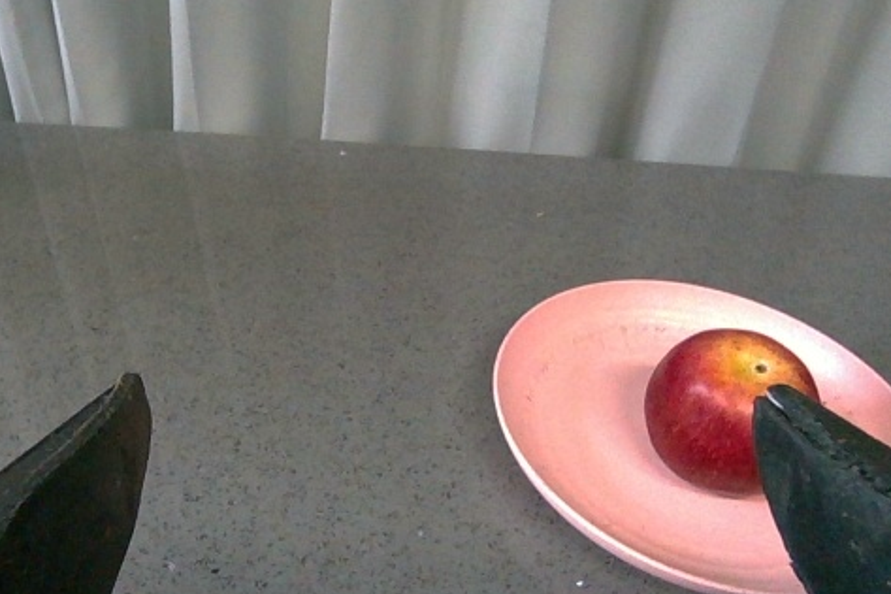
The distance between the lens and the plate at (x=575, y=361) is 46.6 cm.
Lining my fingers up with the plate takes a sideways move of 11.6 cm right.
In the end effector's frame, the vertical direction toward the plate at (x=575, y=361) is down.
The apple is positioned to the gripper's right.
